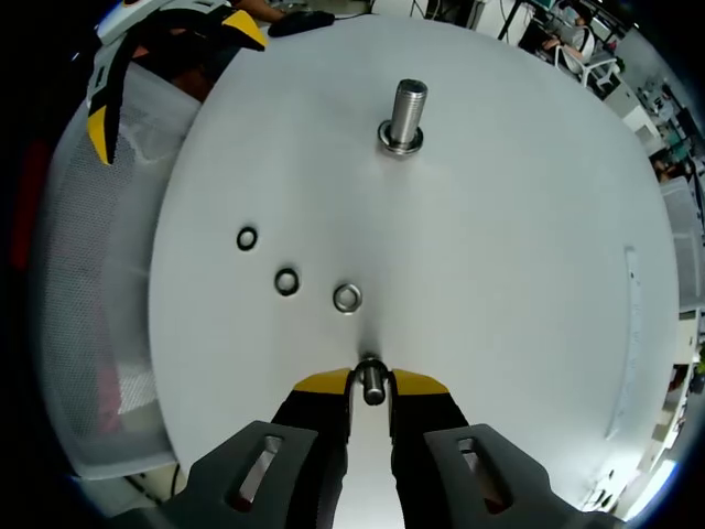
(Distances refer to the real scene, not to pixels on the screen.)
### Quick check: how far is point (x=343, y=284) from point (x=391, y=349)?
about 5.3 cm

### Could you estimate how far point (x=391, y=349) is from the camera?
about 14.5 cm

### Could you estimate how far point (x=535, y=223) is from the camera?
about 16.1 cm

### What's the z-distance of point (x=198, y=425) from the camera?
about 13.2 cm

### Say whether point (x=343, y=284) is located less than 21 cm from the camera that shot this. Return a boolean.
true

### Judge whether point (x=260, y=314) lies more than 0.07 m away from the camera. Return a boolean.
true

